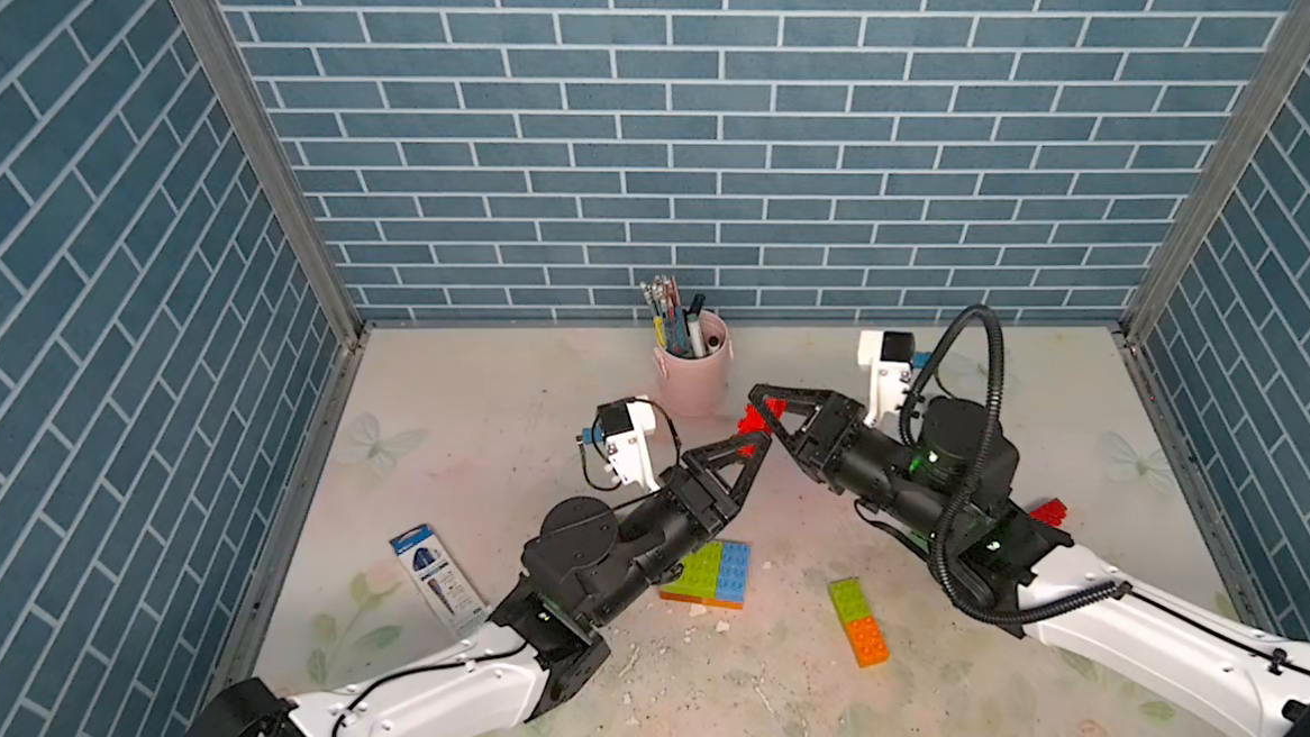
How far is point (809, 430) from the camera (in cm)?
68.7
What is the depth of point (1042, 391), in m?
1.175
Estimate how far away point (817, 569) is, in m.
0.983
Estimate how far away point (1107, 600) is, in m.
0.542
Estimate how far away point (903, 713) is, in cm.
87.4
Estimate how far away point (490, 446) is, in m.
1.097
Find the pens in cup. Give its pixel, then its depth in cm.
(675, 327), 103.6 cm
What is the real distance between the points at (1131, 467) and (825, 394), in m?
0.610
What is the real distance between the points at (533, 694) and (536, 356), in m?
0.683
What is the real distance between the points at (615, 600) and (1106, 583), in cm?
35.8
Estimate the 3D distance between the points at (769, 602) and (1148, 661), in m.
0.488
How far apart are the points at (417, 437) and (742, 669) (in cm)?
53.0
